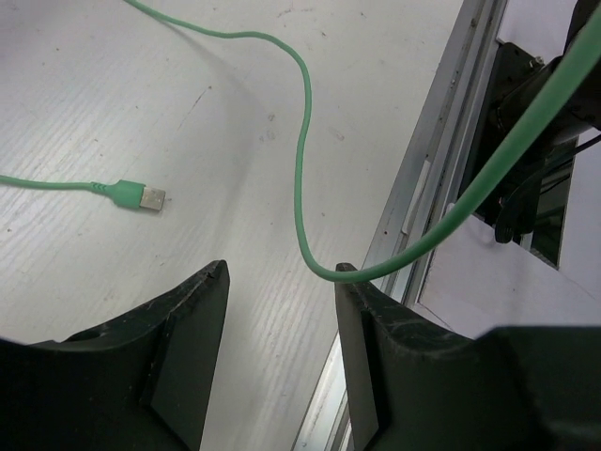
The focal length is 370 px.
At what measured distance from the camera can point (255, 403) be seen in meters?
0.21

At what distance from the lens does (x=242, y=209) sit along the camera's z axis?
24.4cm

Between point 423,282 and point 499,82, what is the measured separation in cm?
22.5

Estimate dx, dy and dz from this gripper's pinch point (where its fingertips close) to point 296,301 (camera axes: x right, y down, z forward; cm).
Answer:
(0.7, 2.9, 8.8)

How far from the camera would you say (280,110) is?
0.28m

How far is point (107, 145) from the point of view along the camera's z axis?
230 millimetres

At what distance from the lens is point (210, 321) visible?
12.2 centimetres

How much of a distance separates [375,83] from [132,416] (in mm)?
307

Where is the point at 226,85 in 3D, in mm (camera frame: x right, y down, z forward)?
(-49, -104, 268)

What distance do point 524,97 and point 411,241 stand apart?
0.520 ft

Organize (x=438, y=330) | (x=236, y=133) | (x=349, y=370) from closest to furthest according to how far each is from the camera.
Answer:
(x=438, y=330) → (x=349, y=370) → (x=236, y=133)

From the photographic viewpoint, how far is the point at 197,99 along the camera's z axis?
0.26 meters

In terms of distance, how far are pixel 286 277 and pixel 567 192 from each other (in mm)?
300

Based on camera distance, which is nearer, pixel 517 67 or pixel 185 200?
pixel 185 200

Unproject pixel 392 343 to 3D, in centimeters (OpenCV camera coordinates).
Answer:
(1.8, 2.1, 6.9)

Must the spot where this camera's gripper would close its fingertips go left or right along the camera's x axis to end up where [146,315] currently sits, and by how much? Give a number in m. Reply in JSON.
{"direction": "left", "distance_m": 0.031}

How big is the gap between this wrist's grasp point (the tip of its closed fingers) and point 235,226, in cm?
9.7

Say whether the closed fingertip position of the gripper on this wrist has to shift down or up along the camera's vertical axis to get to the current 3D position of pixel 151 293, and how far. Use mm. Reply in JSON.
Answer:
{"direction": "down", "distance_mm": 21}

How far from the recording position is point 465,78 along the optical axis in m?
0.37

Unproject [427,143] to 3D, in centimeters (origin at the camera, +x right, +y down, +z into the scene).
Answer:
(11.6, -7.4, 31.7)

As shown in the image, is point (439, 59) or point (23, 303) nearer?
point (23, 303)

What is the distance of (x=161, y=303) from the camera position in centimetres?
10.0

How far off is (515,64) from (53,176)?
16.44 inches

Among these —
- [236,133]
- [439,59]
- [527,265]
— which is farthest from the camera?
[439,59]

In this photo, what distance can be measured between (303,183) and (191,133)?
84 millimetres

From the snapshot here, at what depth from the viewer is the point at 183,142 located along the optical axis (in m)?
0.24

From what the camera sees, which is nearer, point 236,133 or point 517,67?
point 236,133
